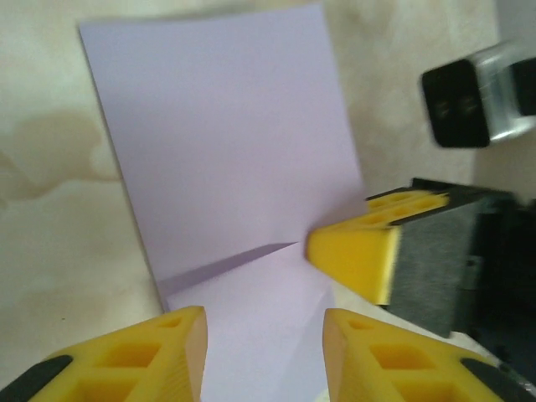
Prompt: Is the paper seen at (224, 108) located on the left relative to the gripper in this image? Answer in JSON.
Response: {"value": true}

